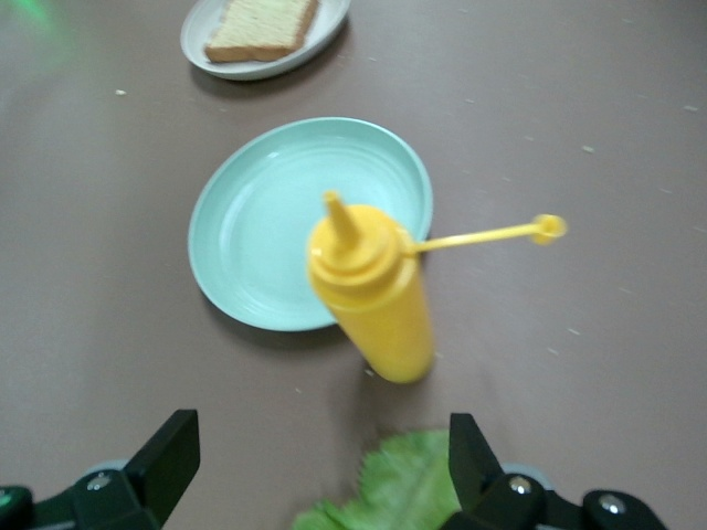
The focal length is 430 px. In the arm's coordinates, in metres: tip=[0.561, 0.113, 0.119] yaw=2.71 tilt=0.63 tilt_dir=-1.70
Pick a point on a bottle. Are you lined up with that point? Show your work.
Bottle: at (365, 275)
Where the gripper would land, going straight down: (378, 447)
Offset right in the picture ≈ 0.020 m, ignoring height (the point only appears left of the landing spot because of the viewpoint)
Offset up in the picture ≈ 0.050 m
Picture right, in the arm's axes = (cos(yaw), sin(yaw)) = (cos(2.71), sin(2.71)) = (-0.908, 0.418)
Picture up, in the arm's axes = (-sin(yaw), cos(yaw)) = (-0.418, -0.908)
Move = offset right × picture right + offset up × picture up = 0.020 × (-0.908, 0.418) + 0.050 × (-0.418, -0.908) = (-0.039, -0.037) m
Goal = tip + move = (0.561, 0.113) + (-0.039, -0.037) = (0.522, 0.076) m
Distance to move = √((-0.039)² + (-0.037)²) = 0.054 m
Lined up (within 0.02 m)? 0.054 ≥ 0.02, so no
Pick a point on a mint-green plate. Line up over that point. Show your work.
Mint-green plate: at (259, 209)
Where the gripper would land, going straight down: (378, 447)
Offset right in the picture ≈ -0.099 m
Offset up in the picture ≈ 0.196 m
Picture right, in the arm's axes = (cos(yaw), sin(yaw)) = (cos(2.71), sin(2.71)) = (-0.908, 0.418)
Picture up, in the arm's axes = (-sin(yaw), cos(yaw)) = (-0.418, -0.908)
Move = offset right × picture right + offset up × picture up = -0.099 × (-0.908, 0.418) + 0.196 × (-0.418, -0.908) = (0.008, -0.219) m
Goal = tip + move = (0.561, 0.113) + (0.008, -0.219) = (0.569, -0.106) m
Distance to move = √(0.008² + (-0.219)²) = 0.219 m
Lined up already (within 0.02 m)? 0.219 ≥ 0.02, so no
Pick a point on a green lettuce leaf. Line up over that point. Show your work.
Green lettuce leaf: at (405, 490)
Where the gripper would land, going straight down: (378, 447)
Offset right in the picture ≈ 0.015 m
Offset up in the picture ≈ -0.025 m
Picture right, in the arm's axes = (cos(yaw), sin(yaw)) = (cos(2.71), sin(2.71)) = (-0.908, 0.418)
Picture up, in the arm's axes = (-sin(yaw), cos(yaw)) = (-0.418, -0.908)
Move = offset right × picture right + offset up × picture up = 0.015 × (-0.908, 0.418) + (-0.025) × (-0.418, -0.908) = (-0.003, 0.029) m
Goal = tip + move = (0.561, 0.113) + (-0.003, 0.029) = (0.558, 0.142) m
Distance to move = √((-0.003)² + 0.029²) = 0.029 m
Lined up already (within 0.02 m)? 0.029 ≥ 0.02, so no
